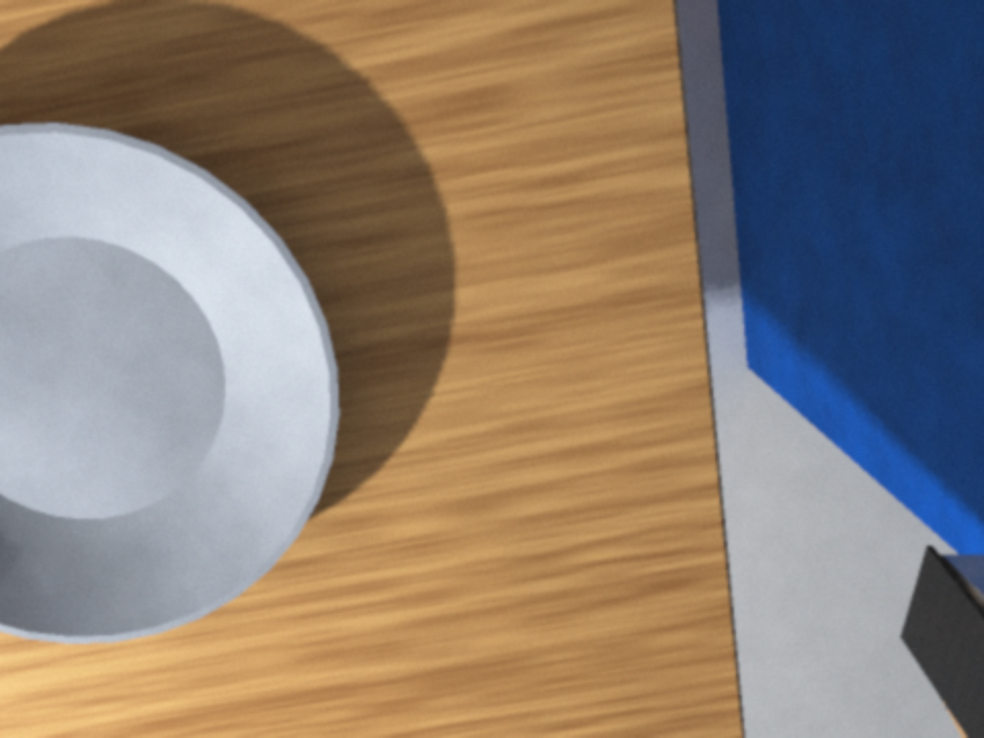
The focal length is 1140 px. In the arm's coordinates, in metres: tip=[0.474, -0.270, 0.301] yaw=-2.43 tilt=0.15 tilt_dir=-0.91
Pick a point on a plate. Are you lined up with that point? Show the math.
Plate: pixel (64, 380)
Going straight down, the gripper lands at: (361, 170)
Offset right in the image ≈ -0.106 m
Offset up in the image ≈ -0.076 m
Image right, in the arm's axes = (cos(yaw), sin(yaw)) = (cos(-2.43), sin(-2.43)) = (-0.757, -0.653)
Image up, in the arm's axes = (-sin(yaw), cos(yaw)) = (0.653, -0.757)
Move = offset right · image right + offset up · image up = -0.106 · (-0.757, -0.653) + (-0.076) · (0.653, -0.757) = (0.031, 0.127) m
Target = tip + move = (0.474, -0.270) + (0.031, 0.127) = (0.505, -0.143) m
Length of the move = √(0.031² + 0.127²) = 0.131 m
Lined up (within 0.02 m)? 0.131 ≥ 0.02, so no
